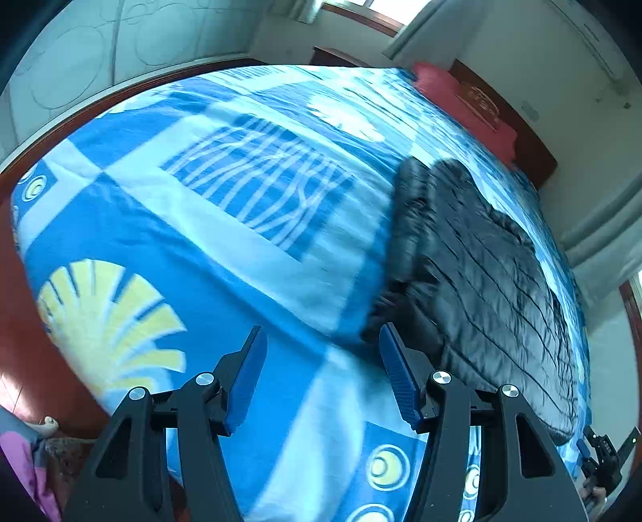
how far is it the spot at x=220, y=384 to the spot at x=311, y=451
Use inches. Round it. roughly 4 in
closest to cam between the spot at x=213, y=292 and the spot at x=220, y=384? the spot at x=220, y=384
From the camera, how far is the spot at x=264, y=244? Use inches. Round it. roughly 7 in
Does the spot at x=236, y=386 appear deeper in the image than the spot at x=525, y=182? nope
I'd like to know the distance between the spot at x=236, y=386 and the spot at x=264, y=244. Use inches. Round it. roughly 5 in
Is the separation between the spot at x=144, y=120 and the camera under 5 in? nope
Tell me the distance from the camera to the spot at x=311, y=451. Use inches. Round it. roughly 5 in
